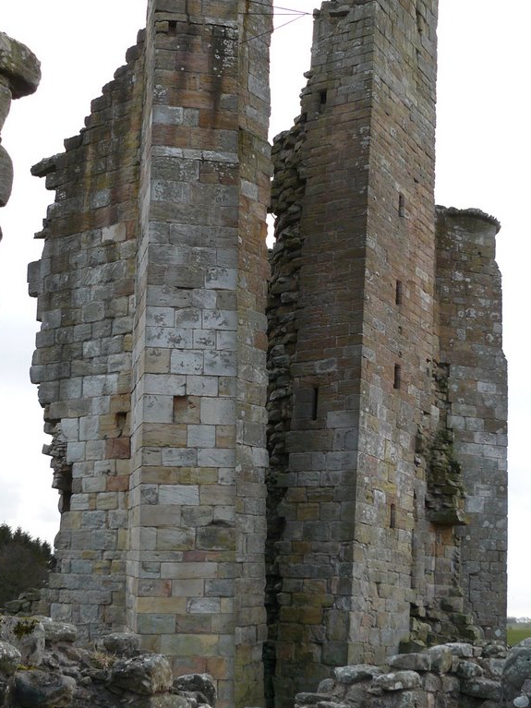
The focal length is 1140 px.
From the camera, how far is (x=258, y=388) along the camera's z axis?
12.6m

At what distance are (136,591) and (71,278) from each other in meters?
4.11

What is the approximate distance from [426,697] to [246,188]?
637cm

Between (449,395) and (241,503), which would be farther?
(449,395)

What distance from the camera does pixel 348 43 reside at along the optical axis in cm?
1558

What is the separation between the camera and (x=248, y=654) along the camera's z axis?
39.9 ft

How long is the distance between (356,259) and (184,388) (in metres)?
3.80

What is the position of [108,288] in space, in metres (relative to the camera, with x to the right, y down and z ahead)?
(-1.83, -0.76, 13.32)

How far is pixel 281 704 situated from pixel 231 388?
163 inches

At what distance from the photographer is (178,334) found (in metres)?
12.0

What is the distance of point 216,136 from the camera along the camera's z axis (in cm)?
1258

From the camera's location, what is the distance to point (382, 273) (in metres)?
15.1

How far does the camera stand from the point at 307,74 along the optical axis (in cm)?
1597

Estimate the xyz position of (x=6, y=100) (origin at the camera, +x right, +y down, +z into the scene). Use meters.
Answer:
(-1.14, -1.12, 5.06)

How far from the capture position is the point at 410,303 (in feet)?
52.6

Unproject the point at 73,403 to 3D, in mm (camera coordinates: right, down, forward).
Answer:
(-2248, 584, 13366)

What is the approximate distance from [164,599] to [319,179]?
21.0 feet

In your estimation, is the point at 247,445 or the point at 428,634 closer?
the point at 247,445

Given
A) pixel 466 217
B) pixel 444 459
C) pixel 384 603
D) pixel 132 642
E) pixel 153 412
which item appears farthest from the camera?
pixel 466 217

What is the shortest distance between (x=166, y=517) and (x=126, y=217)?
3715mm

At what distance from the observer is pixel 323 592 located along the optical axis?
44.7ft

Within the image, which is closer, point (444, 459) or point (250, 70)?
point (250, 70)

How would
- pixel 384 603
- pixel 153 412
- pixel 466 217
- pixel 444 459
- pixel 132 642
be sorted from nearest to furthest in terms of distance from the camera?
pixel 132 642
pixel 153 412
pixel 384 603
pixel 444 459
pixel 466 217
